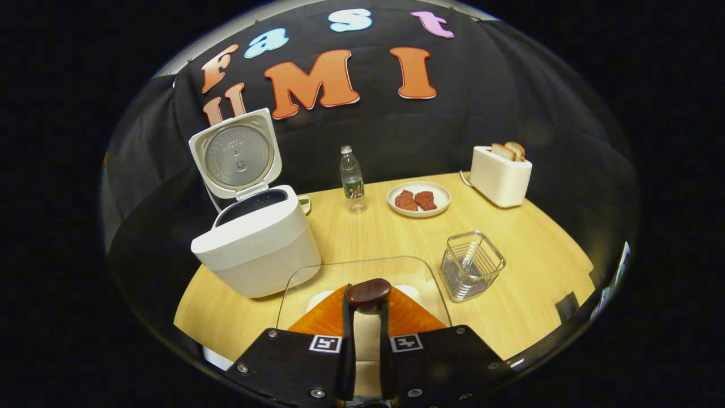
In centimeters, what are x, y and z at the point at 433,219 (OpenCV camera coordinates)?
(19.5, 3.4, 48.2)

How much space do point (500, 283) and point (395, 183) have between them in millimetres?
575

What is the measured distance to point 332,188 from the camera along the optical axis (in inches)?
31.79

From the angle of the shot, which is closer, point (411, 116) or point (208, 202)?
point (411, 116)

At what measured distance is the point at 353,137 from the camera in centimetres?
67.3

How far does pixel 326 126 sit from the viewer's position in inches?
25.21

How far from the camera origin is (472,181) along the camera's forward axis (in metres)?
0.591

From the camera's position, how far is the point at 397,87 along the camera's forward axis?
21.51 inches

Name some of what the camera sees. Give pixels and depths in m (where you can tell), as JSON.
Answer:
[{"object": "wire holder", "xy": [472, 264]}, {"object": "rice cooker", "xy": [257, 249], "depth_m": 0.238}, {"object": "bench", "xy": [538, 283]}, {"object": "wooden spoon", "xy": [368, 294], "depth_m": 0.111}]

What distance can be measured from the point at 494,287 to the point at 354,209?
0.459 m

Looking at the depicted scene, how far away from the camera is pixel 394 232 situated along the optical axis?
46.6 cm

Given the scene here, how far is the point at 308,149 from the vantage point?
696mm

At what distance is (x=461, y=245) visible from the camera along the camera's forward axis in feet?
0.975

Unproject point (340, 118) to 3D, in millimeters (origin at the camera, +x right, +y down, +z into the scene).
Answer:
(-88, -397, 623)

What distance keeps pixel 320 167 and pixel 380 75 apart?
0.508 metres

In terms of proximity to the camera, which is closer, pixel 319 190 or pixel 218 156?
pixel 218 156

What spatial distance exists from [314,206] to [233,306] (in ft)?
1.602

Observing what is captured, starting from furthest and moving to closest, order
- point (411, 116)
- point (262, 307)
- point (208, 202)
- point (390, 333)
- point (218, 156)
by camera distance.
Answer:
1. point (208, 202)
2. point (411, 116)
3. point (218, 156)
4. point (262, 307)
5. point (390, 333)
